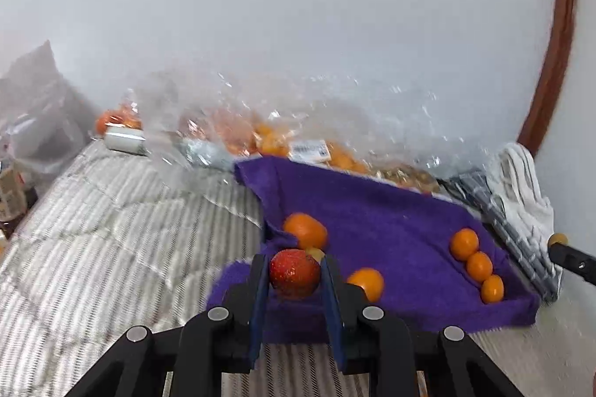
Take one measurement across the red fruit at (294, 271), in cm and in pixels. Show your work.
Physical size ≈ 2.2 cm
Endpoints: (294, 249), (294, 299)
Size in the image = 299 - 249 = 50 px
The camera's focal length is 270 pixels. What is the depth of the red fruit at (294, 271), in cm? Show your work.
Depth = focal length · physical size / size in the image = 270 · 2.2 / 50 = 11.9 cm
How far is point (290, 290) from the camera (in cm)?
11.1
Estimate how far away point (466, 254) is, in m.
0.285
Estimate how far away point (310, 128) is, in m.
0.397
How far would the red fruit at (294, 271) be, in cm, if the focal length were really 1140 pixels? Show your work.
Depth = focal length · physical size / size in the image = 1140 · 2.2 / 50 = 50.2 cm
